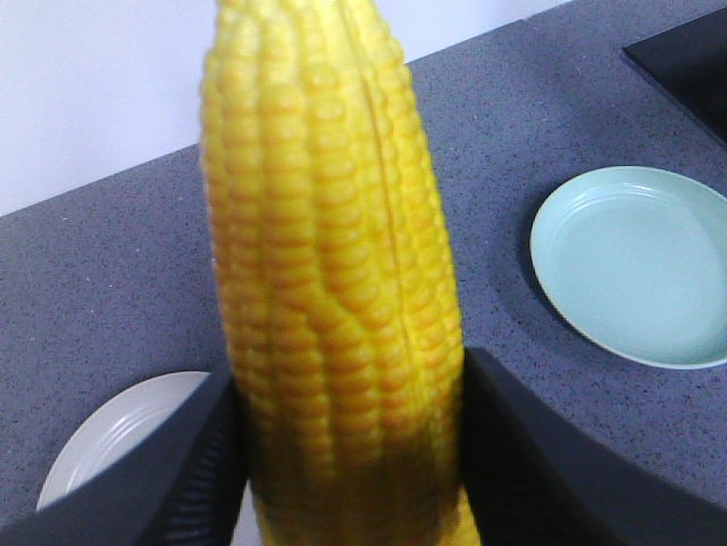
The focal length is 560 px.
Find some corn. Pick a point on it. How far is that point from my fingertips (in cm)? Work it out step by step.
Where the fingertips would meet: pixel (353, 391), depth: about 12.0 cm
Corn: pixel (339, 307), depth: about 8.8 cm
Forward = object depth - fingertip depth = 8.8 - 12.0 = -3.2 cm
Right of the fingertips: about -0.2 cm
Down from the fingertips: about -2.1 cm
Straight-line distance = sqrt(forward^2 + right^2 + down^2) = sqrt((-3.2)^2 + (-0.2)^2 + (-2.1)^2) = 3.8 cm
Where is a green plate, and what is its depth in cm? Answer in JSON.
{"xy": [629, 239], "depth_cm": 49.5}
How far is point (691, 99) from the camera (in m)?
0.595
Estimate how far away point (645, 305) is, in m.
0.462
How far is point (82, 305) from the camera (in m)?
0.507
